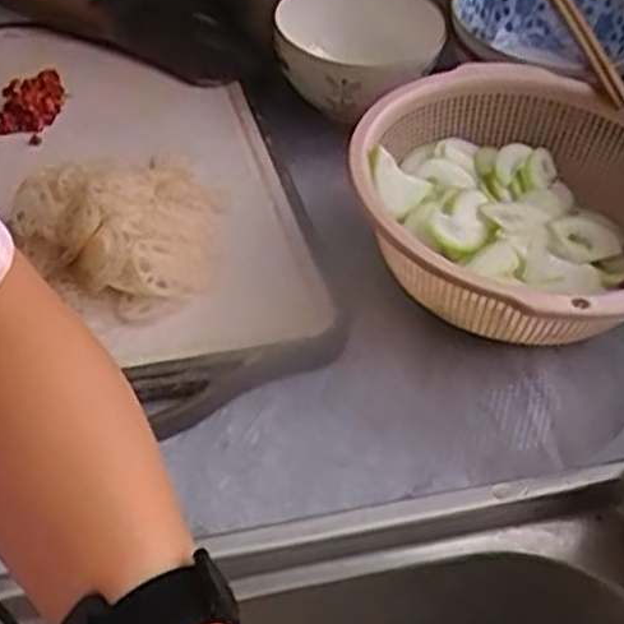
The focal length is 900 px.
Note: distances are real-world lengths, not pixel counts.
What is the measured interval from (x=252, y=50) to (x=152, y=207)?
25.5 centimetres

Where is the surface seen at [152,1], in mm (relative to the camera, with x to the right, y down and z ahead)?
(-141, -274, 798)

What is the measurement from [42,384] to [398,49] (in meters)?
0.466

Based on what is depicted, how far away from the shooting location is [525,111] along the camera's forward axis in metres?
0.618

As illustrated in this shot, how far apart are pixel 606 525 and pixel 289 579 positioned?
175mm

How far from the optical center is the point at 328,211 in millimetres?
664

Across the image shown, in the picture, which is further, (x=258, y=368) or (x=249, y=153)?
(x=249, y=153)

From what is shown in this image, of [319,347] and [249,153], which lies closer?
[319,347]

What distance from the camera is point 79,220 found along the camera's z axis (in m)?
0.532

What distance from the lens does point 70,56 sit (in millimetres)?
705

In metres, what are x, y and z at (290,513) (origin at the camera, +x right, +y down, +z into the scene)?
(-0.011, 0.107, 0.472)

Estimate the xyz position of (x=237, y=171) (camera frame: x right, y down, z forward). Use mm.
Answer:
(-53, -99, 640)

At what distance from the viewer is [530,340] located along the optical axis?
52.4 cm

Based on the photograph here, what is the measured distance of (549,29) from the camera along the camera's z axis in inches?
28.20

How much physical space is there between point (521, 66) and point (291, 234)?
0.196 metres

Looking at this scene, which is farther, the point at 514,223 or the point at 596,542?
the point at 514,223

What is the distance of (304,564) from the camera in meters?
0.456

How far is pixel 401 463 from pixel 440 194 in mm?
184

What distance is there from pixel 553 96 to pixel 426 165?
4.31 inches

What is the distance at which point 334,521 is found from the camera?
46.1 cm

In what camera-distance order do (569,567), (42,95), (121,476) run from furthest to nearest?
(42,95), (569,567), (121,476)

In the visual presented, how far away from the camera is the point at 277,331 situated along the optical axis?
0.527 m

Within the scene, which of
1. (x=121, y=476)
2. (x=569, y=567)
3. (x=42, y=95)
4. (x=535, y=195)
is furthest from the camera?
(x=42, y=95)
